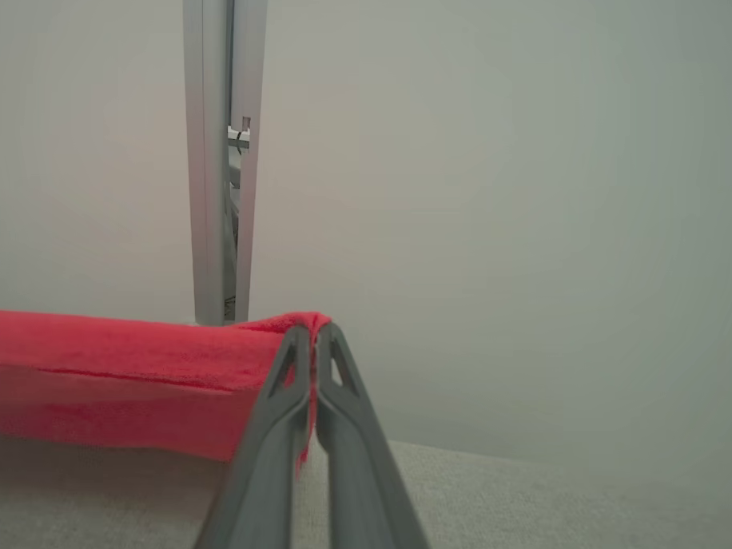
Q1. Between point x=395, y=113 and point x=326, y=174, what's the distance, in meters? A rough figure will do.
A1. 0.09

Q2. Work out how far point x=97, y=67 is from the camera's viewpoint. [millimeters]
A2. 341

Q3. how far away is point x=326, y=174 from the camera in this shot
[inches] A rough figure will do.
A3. 16

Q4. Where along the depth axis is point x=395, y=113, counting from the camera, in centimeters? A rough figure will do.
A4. 37

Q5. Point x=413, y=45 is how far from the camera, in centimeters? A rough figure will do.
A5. 34

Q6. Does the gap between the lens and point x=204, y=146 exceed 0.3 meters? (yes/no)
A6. yes

